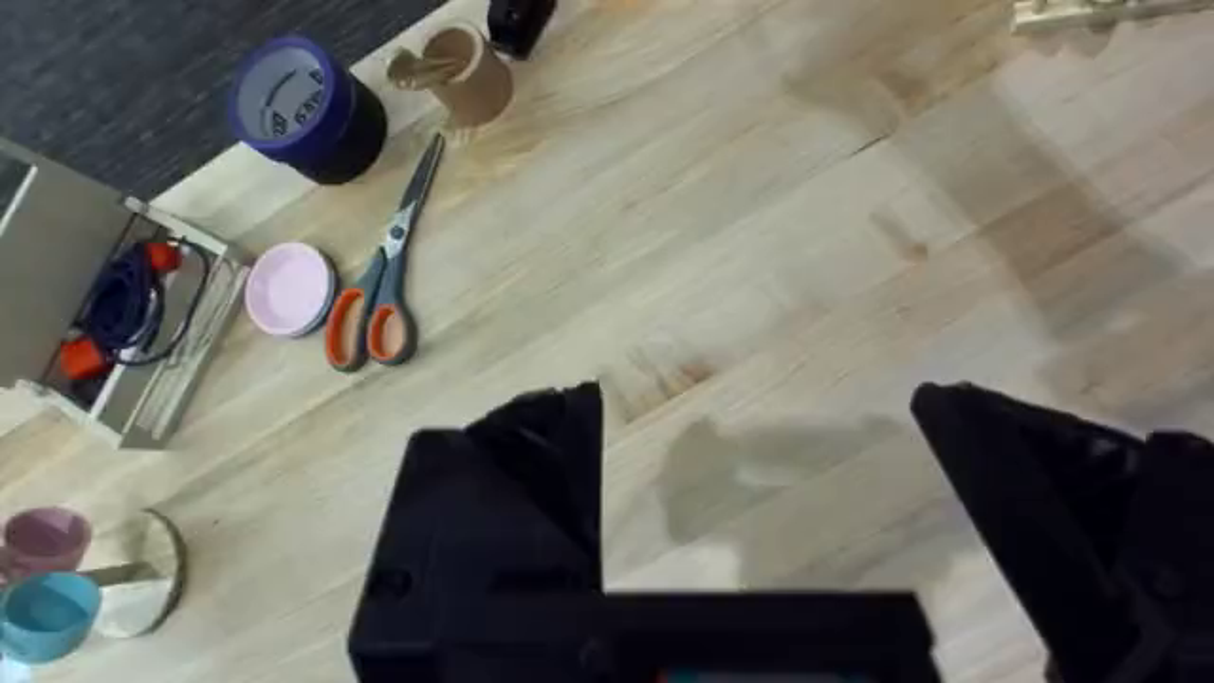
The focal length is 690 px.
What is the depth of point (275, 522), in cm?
55.1
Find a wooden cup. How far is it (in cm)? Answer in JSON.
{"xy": [458, 78], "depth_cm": 51.9}
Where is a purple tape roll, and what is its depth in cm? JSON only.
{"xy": [306, 103], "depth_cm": 56.2}
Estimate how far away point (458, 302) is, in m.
0.548
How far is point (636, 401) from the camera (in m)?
0.495
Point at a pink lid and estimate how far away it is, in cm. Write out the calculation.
Pixel: (291, 291)
Opposite edges: (270, 332), (312, 247)
Size in pixels = sqrt((312 - 270)**2 + (332 - 247)**2) = 95 px
Actual size ~ 7.8 cm
Distance from the camera = focal length * actual size / size in pixels = 690 * 7.8 / 95 = 56.7 cm
